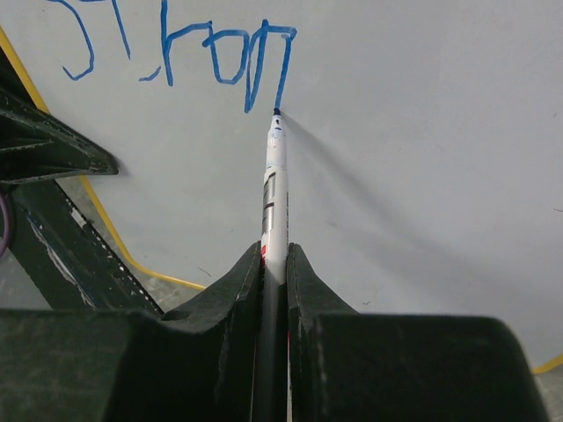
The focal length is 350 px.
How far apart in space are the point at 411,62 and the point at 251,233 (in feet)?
0.46

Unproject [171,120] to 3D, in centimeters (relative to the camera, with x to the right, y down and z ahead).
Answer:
(-6.0, -4.5, 17.6)

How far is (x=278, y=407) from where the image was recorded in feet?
0.30

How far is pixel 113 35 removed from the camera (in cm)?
15.1

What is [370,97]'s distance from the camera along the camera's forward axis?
13.6 centimetres

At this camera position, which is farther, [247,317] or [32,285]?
[32,285]

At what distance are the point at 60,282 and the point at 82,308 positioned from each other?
48 millimetres

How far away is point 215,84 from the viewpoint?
0.15 meters

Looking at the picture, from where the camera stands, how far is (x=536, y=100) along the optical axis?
0.395ft

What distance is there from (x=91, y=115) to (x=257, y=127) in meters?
0.10

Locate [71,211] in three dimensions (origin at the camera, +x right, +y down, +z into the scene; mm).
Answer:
(-275, 3, 435)

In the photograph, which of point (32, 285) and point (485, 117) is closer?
point (485, 117)

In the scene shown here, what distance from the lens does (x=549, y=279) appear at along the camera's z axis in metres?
0.18

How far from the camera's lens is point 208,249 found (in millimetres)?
255

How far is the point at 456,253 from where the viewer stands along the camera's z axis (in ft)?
0.60

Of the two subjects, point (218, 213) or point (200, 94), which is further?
point (218, 213)

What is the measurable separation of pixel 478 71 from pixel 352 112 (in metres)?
0.05
